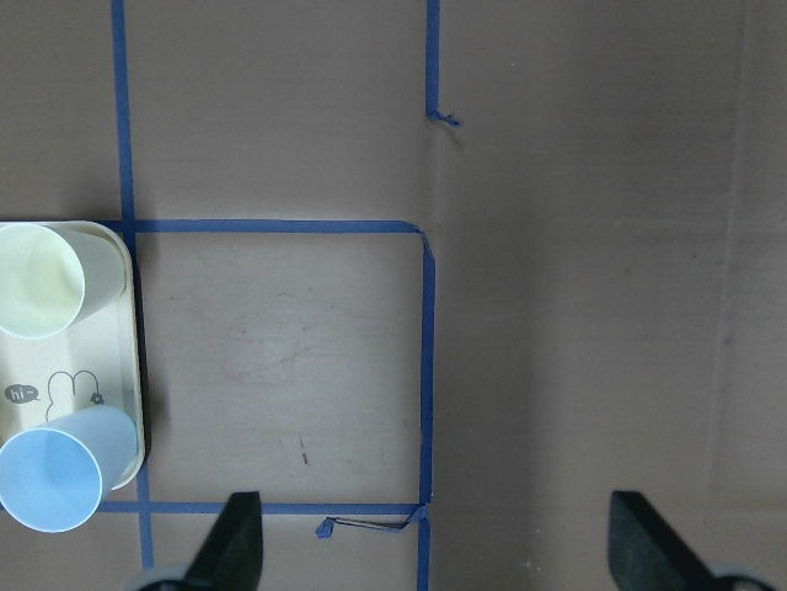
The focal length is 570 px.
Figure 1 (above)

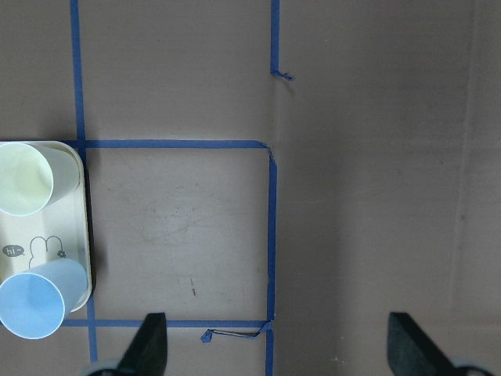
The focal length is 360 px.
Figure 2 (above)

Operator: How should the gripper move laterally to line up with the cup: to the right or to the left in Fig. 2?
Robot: left
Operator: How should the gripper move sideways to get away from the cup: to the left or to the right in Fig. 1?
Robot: right
